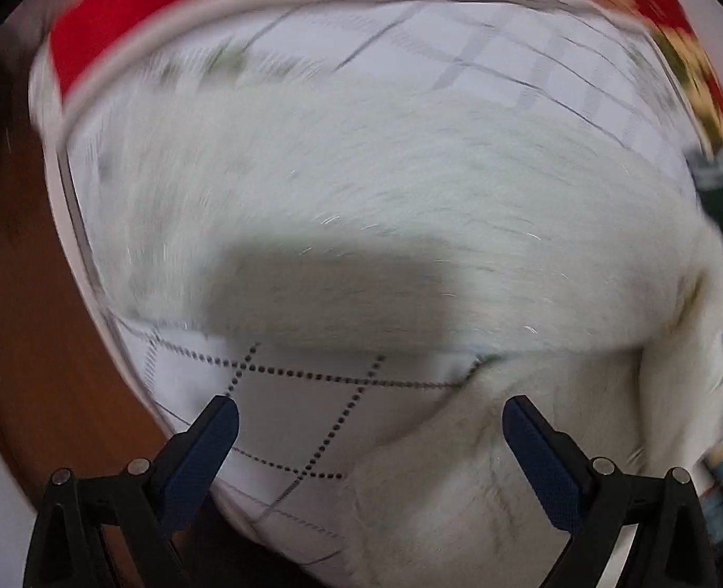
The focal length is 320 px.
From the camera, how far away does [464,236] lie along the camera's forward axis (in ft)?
0.565

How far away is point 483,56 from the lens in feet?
0.608

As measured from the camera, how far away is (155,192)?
0.153 metres

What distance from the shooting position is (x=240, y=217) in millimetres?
158

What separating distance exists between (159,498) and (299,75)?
21.1 centimetres

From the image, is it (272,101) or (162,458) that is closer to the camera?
(162,458)

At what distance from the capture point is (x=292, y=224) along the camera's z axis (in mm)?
161

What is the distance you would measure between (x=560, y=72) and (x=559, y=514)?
0.318 metres

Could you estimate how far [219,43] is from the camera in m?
0.152

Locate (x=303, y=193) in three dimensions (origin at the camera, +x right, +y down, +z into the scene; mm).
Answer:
(-30, -53, 162)

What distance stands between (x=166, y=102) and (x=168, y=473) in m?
0.201

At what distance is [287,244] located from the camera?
161 millimetres

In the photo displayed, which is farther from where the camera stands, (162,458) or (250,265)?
(250,265)

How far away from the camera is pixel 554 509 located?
6.4 cm

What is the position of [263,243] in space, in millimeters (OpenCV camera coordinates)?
(-50, -26, 160)

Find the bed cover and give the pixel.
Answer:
(313, 409)

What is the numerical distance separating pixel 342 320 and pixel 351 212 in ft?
0.183
